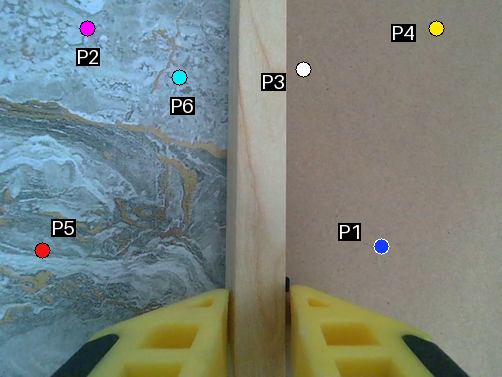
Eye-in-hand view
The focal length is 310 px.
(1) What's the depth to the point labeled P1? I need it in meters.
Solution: roughly 0.117 m
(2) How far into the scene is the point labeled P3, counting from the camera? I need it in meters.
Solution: roughly 0.112 m
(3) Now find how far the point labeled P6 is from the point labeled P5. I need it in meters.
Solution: roughly 0.065 m
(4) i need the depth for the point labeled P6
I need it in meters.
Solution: roughly 0.099 m
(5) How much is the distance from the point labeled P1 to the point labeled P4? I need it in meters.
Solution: roughly 0.094 m
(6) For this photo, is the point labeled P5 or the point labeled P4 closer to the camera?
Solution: the point labeled P5
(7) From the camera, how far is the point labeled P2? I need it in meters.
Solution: roughly 0.092 m
